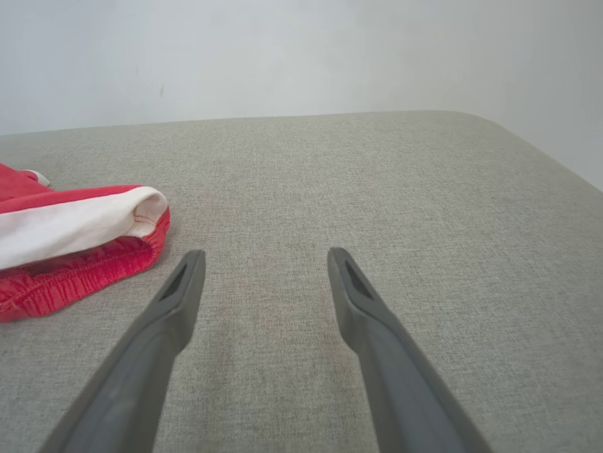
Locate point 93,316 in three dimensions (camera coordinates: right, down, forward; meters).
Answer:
(-0.112, 0.048, 0.154)

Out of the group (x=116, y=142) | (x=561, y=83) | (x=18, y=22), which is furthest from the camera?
(x=561, y=83)

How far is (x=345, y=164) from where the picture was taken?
0.953ft

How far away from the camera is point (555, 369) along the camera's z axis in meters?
0.149

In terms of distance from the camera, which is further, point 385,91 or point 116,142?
point 385,91

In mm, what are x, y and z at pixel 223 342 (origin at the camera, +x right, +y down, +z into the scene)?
(-39, 58, 149)

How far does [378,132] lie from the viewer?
0.361 meters

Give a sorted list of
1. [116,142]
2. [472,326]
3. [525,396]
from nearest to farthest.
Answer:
1. [525,396]
2. [472,326]
3. [116,142]

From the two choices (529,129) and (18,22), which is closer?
(18,22)

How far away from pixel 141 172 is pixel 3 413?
199 millimetres

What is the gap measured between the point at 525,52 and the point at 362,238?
586 millimetres

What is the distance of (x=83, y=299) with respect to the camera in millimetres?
161

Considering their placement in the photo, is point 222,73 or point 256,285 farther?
point 222,73

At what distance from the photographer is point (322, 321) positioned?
161 millimetres

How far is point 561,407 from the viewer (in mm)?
136

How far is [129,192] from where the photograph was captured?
167 millimetres

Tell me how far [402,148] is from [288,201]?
0.153m

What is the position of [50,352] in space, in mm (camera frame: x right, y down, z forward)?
(-126, 63, 139)

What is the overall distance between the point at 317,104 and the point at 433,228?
1.399 feet

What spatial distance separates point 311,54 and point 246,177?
0.370 metres

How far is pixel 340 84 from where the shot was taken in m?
0.568

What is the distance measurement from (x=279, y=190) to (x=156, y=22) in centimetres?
42.7

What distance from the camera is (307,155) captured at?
0.303 m
